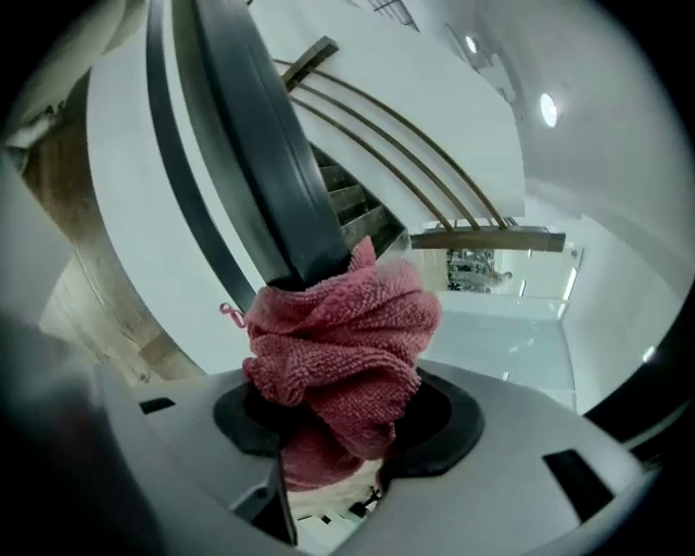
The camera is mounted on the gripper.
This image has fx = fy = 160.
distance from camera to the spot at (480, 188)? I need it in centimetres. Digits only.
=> 97.2
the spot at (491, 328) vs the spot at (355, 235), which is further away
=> spot at (491, 328)
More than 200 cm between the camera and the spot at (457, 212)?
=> No
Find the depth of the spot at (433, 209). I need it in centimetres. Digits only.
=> 126.6
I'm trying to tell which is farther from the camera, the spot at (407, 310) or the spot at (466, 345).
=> spot at (466, 345)
